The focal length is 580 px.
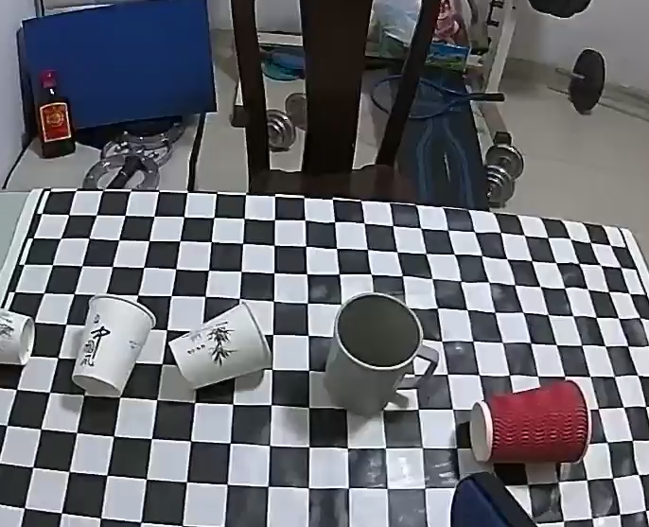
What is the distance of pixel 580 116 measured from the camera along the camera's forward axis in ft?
8.107

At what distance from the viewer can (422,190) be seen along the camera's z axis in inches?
69.44

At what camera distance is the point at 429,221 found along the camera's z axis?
785mm

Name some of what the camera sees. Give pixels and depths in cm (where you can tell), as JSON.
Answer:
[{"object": "red ribbed paper cup", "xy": [532, 422], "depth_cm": 52.9}, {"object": "grey mug", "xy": [376, 353]}, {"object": "dark wooden chair", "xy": [333, 62], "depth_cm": 114.8}]

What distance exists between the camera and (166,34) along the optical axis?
123.3 cm

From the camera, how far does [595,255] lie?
792mm

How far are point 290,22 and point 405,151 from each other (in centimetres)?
92.2

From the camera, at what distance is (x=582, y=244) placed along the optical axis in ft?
2.631

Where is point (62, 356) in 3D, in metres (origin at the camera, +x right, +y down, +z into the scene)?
(-0.284, 0.100, 0.584)

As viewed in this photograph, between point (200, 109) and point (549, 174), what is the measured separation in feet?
4.603

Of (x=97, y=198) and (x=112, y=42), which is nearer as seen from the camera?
(x=97, y=198)

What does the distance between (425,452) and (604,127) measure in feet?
7.819

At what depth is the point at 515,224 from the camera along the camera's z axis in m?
0.807

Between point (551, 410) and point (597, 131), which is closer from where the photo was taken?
point (551, 410)

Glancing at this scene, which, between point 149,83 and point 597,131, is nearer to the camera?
point 149,83

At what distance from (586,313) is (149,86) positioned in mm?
1045

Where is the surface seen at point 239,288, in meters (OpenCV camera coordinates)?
(-0.098, 0.029, 0.673)

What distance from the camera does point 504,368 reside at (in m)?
0.647
